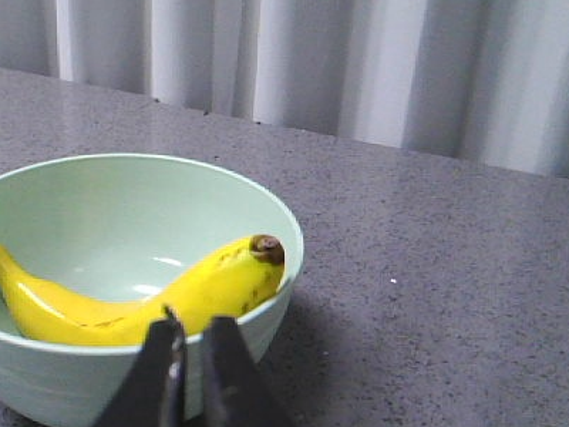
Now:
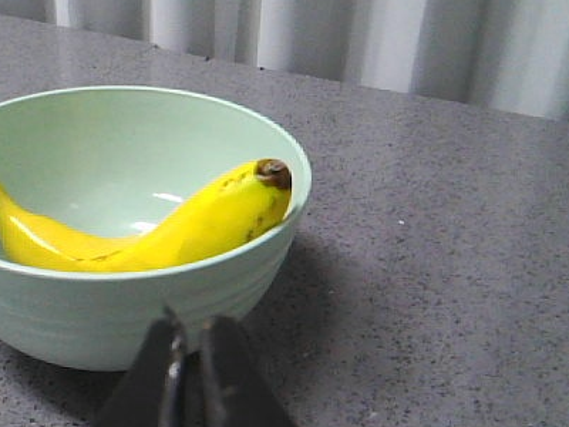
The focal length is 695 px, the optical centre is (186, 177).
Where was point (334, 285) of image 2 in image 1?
[329, 345]
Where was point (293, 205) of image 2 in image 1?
[286, 277]
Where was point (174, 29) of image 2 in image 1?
[173, 84]
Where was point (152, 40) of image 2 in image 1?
[153, 94]
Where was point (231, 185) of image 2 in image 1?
[227, 260]
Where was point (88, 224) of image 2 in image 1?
[92, 285]
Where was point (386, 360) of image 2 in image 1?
[379, 422]
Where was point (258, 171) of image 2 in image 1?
[252, 247]
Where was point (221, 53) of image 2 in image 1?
[219, 105]
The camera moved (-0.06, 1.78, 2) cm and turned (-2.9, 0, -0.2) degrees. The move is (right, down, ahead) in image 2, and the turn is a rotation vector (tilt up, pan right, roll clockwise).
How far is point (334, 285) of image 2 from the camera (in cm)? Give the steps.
In image 1: (329, 345)
Lens distortion: small
With the camera's turn undone = (329, 345) rotated by (2.9, 0, 0.2) degrees = (327, 309)
Disparity in y = 309 − 285 = 24 px
Pixels from centre = 309 − 177 = 132 px
Depth = (focal length × move down − pixels from centre × move ahead) / disparity = (695 × 1.78 − 132 × 2) / 24 = (1237.1 − 264) / 24 = 973.1 / 24 = 40.5 cm
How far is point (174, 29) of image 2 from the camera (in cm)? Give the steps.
In image 1: (173, 84)
Lens distortion: small
With the camera's turn undone = (173, 84) rotated by (2.9, 0, 0.2) degrees = (173, 48)
Disparity in y = 48 − 29 = 19 px
Pixels from centre = 48 − 177 = -129 px
Depth = (focal length × move down − pixels from centre × move ahead) / disparity = (695 × 1.78 − (-129) × 2) / 19 = (1237.1 − (-258)) / 19 = 1495.1 / 19 = 78.7 cm
